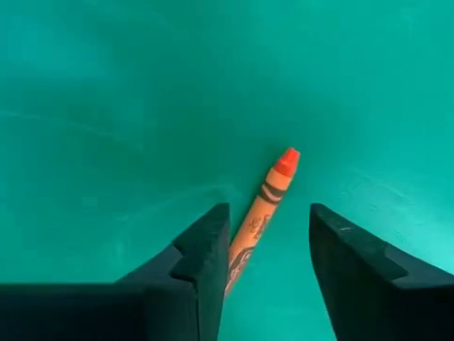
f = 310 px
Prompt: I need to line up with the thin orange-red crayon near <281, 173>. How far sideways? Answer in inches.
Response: The lateral shift required before the jaws line up with the thin orange-red crayon near <281, 173> is 0.1 in right.

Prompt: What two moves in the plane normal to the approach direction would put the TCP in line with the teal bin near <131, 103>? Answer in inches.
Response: Depth aside, aligning with the teal bin near <131, 103> needs a move of 1.9 in left and 1.6 in up.

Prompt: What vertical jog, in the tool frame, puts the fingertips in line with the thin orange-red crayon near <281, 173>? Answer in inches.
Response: In the tool frame, the up-or-down offset from the tool line to the thin orange-red crayon near <281, 173> is 0.5 in up.

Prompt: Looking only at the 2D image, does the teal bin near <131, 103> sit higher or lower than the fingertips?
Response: In the 2D image, the teal bin near <131, 103> appears higher than the fingertips.

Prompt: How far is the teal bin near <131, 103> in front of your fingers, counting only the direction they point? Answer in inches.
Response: Looking down the gripper's axis, the fingertips are behind the teal bin near <131, 103> by 0.3 in.

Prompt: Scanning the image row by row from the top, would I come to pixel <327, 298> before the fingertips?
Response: No.

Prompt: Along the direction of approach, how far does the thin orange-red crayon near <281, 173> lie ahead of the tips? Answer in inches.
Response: In the pointing direction, the distance still to close between the jaws and the thin orange-red crayon near <281, 173> is 0.4 in.

